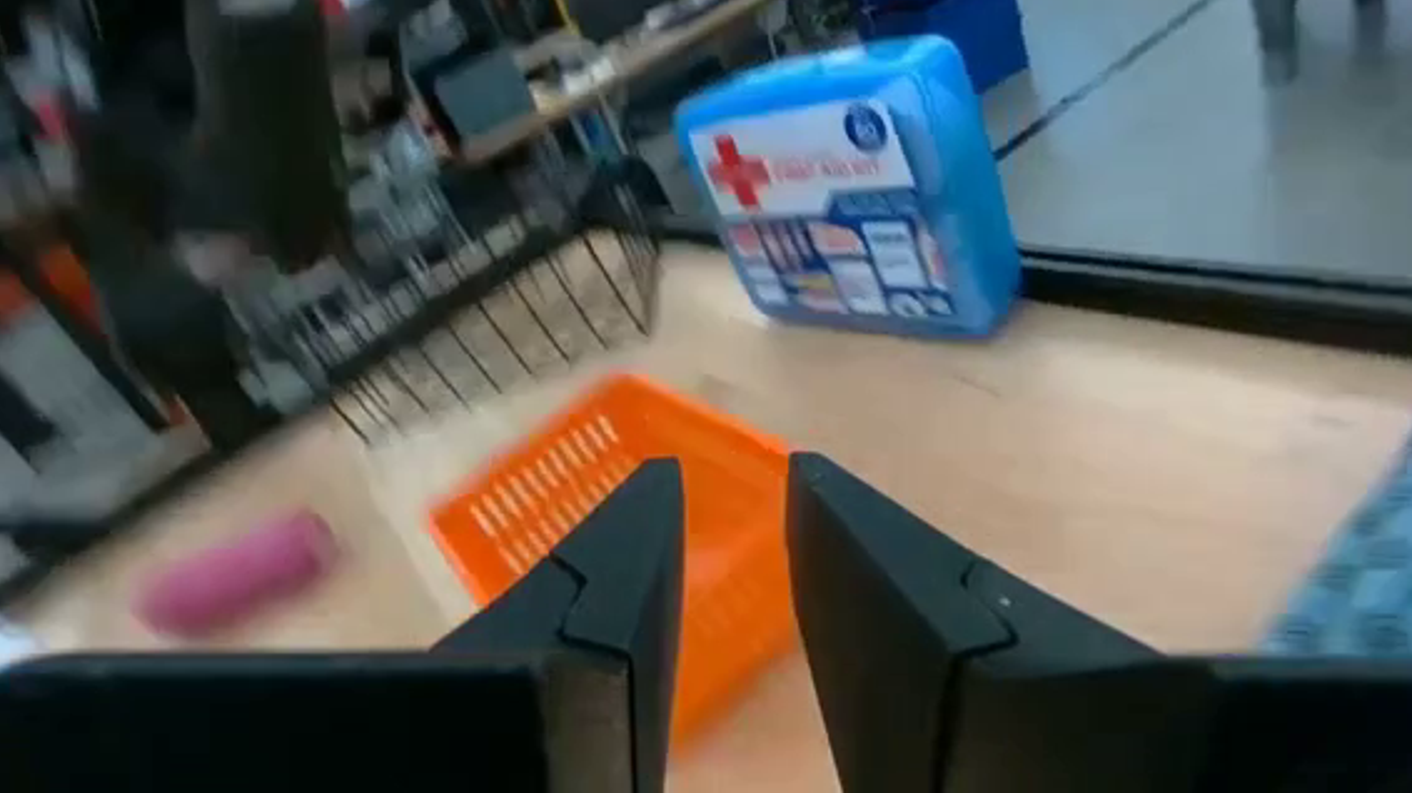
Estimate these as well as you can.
If they were exactly equal in size, which would fill more of the frame: the pink gauze roll at <258, 569> or the brown ribbed fabric roll at <258, 33>?

The brown ribbed fabric roll.

In standard image coordinates, is the x value of the brown ribbed fabric roll at <258, 33> less than half the image width?

Yes.

